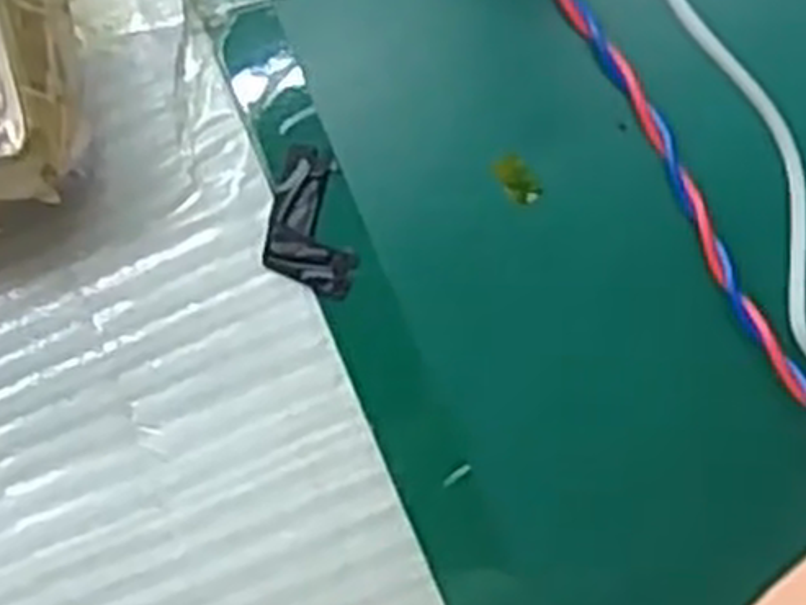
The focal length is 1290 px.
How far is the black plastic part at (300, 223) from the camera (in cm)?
46.0
